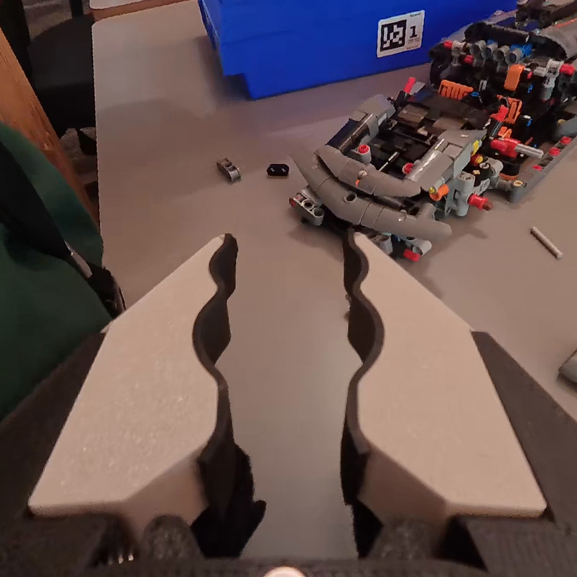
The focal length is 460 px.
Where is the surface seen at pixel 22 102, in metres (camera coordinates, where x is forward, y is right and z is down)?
(0.622, -0.363, -0.255)

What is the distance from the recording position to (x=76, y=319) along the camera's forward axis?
207mm

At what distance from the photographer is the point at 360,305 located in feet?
0.339

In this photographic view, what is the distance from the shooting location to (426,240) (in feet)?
0.834

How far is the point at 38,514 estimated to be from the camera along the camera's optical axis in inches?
2.43

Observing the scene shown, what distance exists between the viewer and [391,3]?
1.179ft

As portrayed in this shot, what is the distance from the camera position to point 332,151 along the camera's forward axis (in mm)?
263

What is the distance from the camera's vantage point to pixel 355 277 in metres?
0.124

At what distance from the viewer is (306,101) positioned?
38.9cm

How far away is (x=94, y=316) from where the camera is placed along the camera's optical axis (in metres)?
0.219
